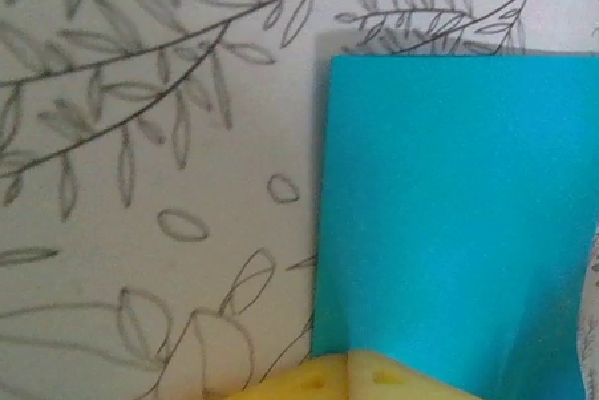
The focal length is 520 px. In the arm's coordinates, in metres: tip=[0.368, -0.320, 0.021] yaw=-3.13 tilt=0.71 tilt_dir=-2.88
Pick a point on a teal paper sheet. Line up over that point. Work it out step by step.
Teal paper sheet: pixel (465, 165)
Going straight down, the gripper lands at: (344, 375)
Error right in the image ≈ 0.028 m
Error up in the image ≈ 0.036 m
Image right, in the arm's axes = (cos(yaw), sin(yaw)) = (cos(-3.13), sin(-3.13)) = (-1.000, -0.012)
Image up, in the arm's axes = (-sin(yaw), cos(yaw)) = (0.012, -1.000)
Move = error right × image right + error up × image up = 0.028 × (-1.000, -0.012) + 0.036 × (0.012, -1.000) = (-0.028, -0.036) m
New position = tip + move = (0.368, -0.320) + (-0.028, -0.036) = (0.340, -0.356) m
Length of the move = √((-0.028)² + (-0.036)²) = 0.046 m
Lined up before the move (within 0.02 m)? 0.046 ≥ 0.02, so no
